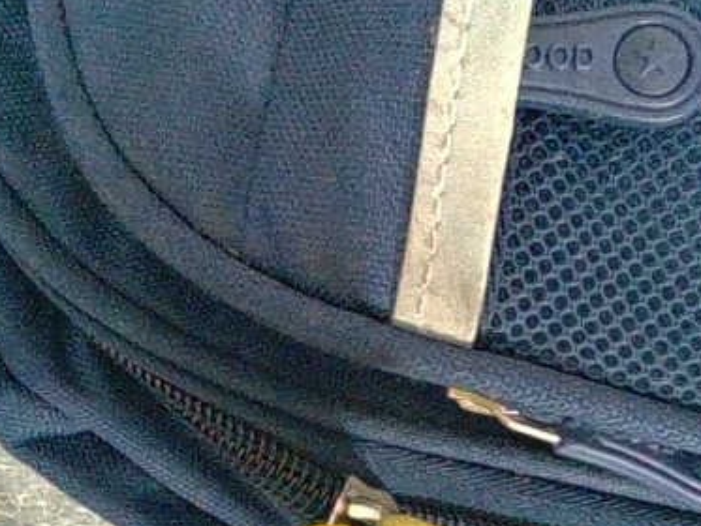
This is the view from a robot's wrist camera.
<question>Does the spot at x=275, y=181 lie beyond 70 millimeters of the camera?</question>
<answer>Yes.</answer>
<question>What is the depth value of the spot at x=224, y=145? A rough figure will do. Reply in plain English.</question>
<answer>The z-distance from the camera to the spot at x=224, y=145 is 105 millimeters.</answer>
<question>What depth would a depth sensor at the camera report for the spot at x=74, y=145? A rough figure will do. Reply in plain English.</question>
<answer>Along the camera's viewing axis, the spot at x=74, y=145 is 109 millimeters out.</answer>
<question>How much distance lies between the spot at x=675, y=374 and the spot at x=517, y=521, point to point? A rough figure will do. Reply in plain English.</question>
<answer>The distance from the spot at x=675, y=374 to the spot at x=517, y=521 is 34 millimeters.</answer>
